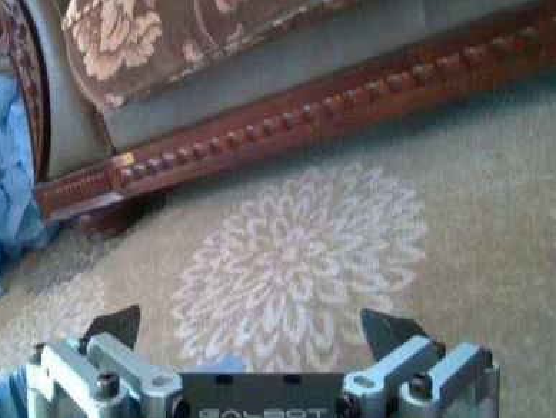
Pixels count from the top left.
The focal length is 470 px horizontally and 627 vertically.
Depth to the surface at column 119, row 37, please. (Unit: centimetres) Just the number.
80.6

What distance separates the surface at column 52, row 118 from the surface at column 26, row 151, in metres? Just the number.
0.299

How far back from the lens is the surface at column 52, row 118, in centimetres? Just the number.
100.2

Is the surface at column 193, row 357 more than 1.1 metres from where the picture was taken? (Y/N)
N.

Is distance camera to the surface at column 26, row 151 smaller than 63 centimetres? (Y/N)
N.

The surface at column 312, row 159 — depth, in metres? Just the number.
1.024

